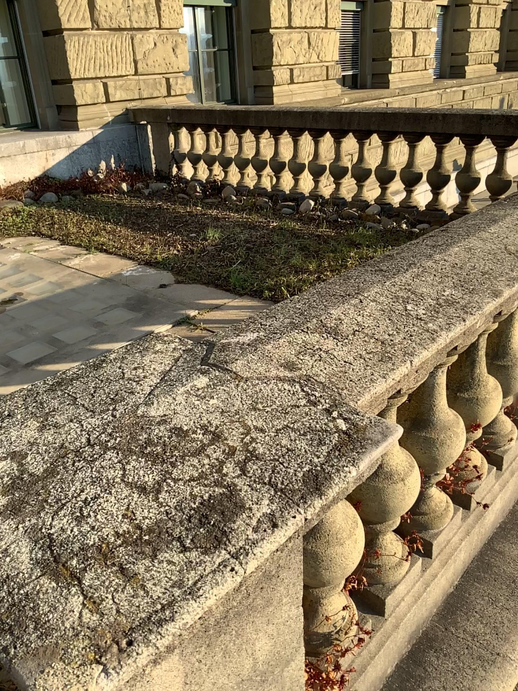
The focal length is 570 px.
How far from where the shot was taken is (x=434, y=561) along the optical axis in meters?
1.69

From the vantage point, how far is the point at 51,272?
12.8 ft

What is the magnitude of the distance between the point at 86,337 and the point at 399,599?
2.01 meters

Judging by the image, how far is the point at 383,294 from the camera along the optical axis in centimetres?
116

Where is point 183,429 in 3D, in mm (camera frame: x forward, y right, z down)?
(762, -99, 121)

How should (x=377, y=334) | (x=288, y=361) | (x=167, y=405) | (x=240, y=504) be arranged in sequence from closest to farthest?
1. (x=240, y=504)
2. (x=167, y=405)
3. (x=288, y=361)
4. (x=377, y=334)

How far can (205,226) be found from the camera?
4711 millimetres

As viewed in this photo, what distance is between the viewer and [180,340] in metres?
1.00

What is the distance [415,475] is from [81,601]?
1185 mm

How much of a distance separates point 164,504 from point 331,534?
666 mm

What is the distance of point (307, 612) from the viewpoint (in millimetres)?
1277

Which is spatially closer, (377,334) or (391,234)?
(377,334)

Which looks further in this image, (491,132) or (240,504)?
(491,132)

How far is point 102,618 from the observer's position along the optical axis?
1.71 ft

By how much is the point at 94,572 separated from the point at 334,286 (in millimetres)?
782

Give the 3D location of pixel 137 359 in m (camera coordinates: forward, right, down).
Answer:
(0.96, -0.20, 0.04)

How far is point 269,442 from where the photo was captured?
2.43 ft

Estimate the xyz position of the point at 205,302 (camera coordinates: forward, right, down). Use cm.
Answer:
(315, -29, -20)

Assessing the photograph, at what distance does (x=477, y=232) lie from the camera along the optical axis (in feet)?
5.05

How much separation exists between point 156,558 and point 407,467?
41.5 inches

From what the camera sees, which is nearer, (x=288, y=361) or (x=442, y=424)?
(x=288, y=361)

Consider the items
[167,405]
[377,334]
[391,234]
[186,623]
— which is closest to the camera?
[186,623]

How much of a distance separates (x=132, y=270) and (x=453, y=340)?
309cm
